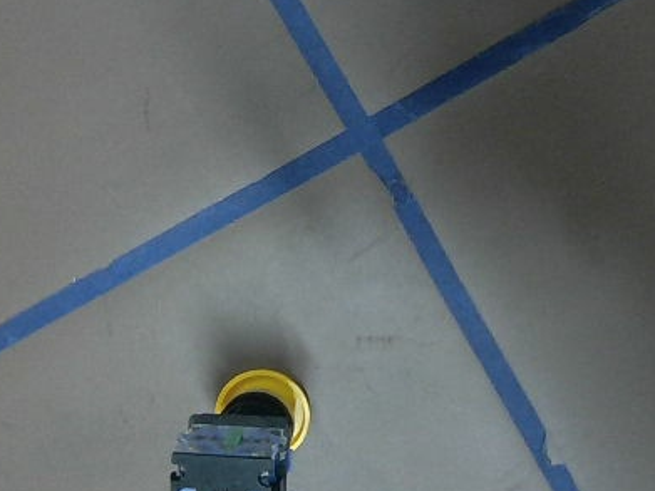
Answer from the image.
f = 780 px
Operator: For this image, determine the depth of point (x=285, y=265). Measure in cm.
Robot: Close to 31.7cm.
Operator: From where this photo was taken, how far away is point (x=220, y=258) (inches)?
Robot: Depth: 12.5in.
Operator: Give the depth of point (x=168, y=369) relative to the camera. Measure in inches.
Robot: Somewhere near 12.9in.
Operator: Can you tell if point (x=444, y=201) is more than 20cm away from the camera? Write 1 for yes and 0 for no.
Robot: 1
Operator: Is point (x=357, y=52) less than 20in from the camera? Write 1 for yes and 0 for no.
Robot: 1
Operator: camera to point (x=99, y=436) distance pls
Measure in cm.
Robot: Somewhere near 33.4cm.
